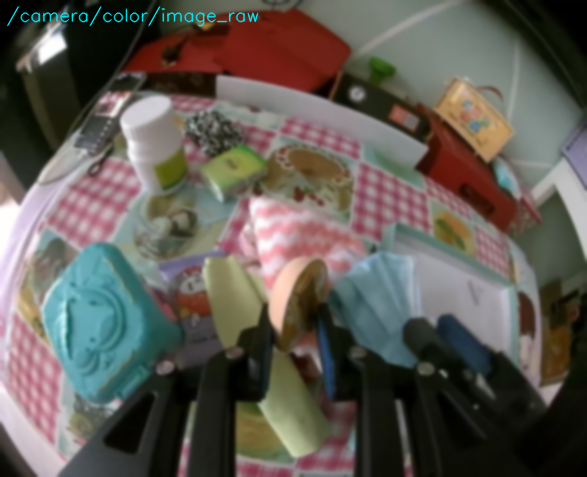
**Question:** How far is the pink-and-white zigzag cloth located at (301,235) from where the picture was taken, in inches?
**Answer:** About 6.5 inches

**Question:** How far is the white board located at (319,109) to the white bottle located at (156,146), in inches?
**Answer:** About 10.9 inches

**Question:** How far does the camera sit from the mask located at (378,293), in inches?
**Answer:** About 5.3 inches

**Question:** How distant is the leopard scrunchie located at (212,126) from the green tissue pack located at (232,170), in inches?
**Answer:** About 2.8 inches

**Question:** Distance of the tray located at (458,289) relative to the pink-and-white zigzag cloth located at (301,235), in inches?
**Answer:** About 9.3 inches

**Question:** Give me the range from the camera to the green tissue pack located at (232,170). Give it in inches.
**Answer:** About 8.5 inches

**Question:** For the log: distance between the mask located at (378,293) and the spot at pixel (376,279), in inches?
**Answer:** About 0.4 inches

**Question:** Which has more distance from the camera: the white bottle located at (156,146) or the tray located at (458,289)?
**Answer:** The tray

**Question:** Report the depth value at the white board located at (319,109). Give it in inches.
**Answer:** About 12.6 inches

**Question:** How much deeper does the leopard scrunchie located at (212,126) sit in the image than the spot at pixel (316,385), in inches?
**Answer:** About 2.3 inches

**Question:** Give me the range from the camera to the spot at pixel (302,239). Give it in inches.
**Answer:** About 6.5 inches

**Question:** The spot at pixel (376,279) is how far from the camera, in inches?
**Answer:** About 5.4 inches

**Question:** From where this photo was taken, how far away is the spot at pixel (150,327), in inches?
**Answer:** About 3.5 inches

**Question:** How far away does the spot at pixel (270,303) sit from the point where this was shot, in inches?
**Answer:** About 3.9 inches

